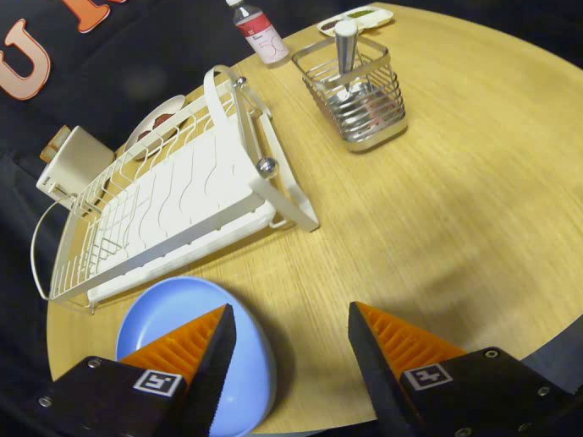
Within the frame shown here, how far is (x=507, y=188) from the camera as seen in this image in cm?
15.8

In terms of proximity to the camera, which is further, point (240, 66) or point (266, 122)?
point (240, 66)

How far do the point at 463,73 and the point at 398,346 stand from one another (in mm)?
327

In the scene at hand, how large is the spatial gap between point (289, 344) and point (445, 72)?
361 millimetres

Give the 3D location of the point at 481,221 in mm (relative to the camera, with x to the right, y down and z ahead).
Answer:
(132, 5, 160)

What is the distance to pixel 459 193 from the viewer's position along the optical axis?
0.178m

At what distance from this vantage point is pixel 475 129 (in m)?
0.194

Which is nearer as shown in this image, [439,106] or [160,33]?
[439,106]

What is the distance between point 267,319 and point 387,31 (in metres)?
0.541

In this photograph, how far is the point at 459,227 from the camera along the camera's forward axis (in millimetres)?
167

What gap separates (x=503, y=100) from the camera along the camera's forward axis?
190mm

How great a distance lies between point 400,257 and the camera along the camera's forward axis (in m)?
0.180

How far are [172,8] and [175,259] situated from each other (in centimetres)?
68.7

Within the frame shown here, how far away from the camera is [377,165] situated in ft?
0.756

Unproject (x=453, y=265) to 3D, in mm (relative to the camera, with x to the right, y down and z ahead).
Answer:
(105, 37, 157)

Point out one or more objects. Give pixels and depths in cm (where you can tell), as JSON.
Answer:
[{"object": "bottle", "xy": [261, 31], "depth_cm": 37.0}, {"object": "basket", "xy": [358, 98], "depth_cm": 20.1}, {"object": "plate", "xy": [244, 381], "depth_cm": 17.6}, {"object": "table", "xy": [481, 160], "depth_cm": 17.9}, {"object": "spoon", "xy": [344, 43]}, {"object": "rack", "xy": [176, 194], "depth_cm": 35.3}]

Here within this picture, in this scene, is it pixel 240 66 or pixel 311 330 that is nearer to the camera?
pixel 311 330

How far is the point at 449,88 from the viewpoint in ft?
0.762
